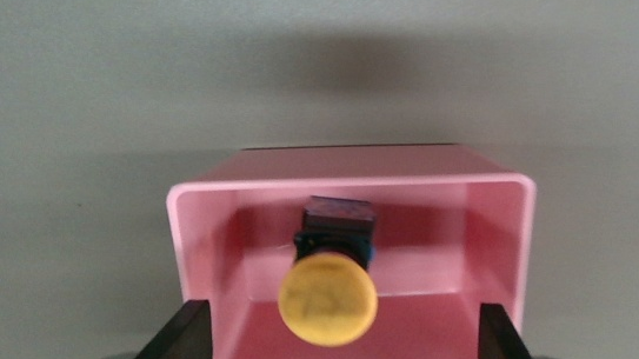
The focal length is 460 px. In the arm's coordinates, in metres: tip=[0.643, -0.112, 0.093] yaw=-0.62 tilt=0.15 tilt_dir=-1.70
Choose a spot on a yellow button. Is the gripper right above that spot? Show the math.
Yellow button: at (328, 298)
Spot straight below the gripper: (349, 297)
Gap right in the picture ~ -0.007 m
Gap up in the picture ~ 0.000 m
Picture right, in the arm's axes = (cos(yaw), sin(yaw)) = (cos(-0.62), sin(-0.62)) = (0.814, -0.581)
Picture up, in the arm's axes = (-sin(yaw), cos(yaw)) = (0.581, 0.814)
Move = gap right * picture right + gap up * picture up = -0.007 * (0.814, -0.581) + 0.000 * (0.581, 0.814) = (-0.006, 0.004) m
New position = tip + move = (0.643, -0.112) + (-0.006, 0.004) = (0.637, -0.108) m
Distance to move = sqrt((-0.006)**2 + 0.004**2) = 0.007 m
Lined up (within 0.02 m)? 0.007 < 0.02, so yes
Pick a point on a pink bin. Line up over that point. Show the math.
Pink bin: at (511, 230)
Spot straight below the gripper: (349, 297)
Gap right in the picture ~ 0.073 m
Gap up in the picture ~ 0.014 m
Picture right, in the arm's axes = (cos(yaw), sin(yaw)) = (cos(-0.62), sin(-0.62)) = (0.814, -0.581)
Picture up, in the arm's axes = (-sin(yaw), cos(yaw)) = (0.581, 0.814)
Move = gap right * picture right + gap up * picture up = 0.073 * (0.814, -0.581) + 0.014 * (0.581, 0.814) = (0.068, -0.031) m
New position = tip + move = (0.643, -0.112) + (0.068, -0.031) = (0.711, -0.143) m
Distance to move = sqrt(0.068**2 + (-0.031)**2) = 0.075 m
Lined up already (within 0.02 m)? 0.075 >= 0.02, so no
